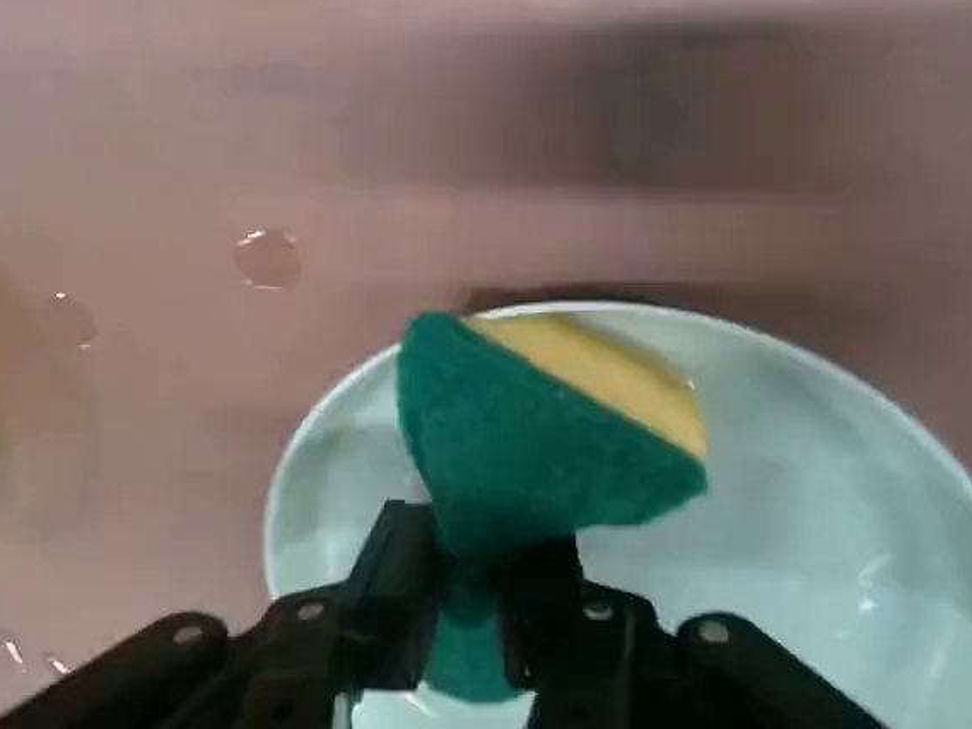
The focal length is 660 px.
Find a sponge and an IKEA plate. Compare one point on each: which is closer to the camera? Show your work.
Sponge: pixel (532, 441), depth: about 12.6 cm
IKEA plate: pixel (858, 509), depth: about 15.0 cm
Comparison: 12.6 < 15.0
Answer: sponge
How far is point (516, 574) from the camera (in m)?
0.12
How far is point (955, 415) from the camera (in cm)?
14.0
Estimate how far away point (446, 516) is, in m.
0.13
